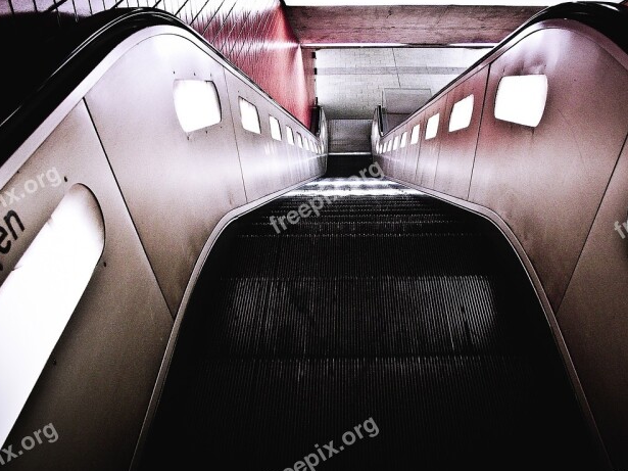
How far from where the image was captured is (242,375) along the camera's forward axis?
1.59 meters

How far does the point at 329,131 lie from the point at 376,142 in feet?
13.8

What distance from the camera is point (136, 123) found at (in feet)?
5.25

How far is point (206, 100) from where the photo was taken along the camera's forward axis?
2654 millimetres

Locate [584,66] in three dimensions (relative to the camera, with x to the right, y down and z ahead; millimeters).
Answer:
(1137, -708, 1515)

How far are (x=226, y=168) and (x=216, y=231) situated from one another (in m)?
0.55

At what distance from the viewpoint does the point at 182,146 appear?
6.76 feet

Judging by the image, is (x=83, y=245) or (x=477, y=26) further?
(x=477, y=26)

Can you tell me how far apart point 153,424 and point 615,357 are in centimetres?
164

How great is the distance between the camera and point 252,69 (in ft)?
20.4

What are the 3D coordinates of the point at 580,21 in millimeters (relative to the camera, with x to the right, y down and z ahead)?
(1117, -894, 1512)

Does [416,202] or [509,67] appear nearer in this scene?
[509,67]

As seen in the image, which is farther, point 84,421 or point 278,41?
point 278,41

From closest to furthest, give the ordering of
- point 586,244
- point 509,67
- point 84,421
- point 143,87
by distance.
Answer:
1. point 84,421
2. point 586,244
3. point 143,87
4. point 509,67

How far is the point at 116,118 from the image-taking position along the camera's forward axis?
1466 millimetres

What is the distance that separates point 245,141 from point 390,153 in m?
6.93

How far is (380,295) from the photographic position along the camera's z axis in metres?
1.88

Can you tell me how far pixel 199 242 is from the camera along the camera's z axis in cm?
217

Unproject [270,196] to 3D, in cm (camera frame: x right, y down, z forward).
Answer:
(-48, -44, 442)

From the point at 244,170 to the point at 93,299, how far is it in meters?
2.26

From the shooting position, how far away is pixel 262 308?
1877 mm

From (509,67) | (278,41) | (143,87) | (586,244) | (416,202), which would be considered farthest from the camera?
(278,41)

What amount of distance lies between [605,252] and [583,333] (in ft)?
1.08
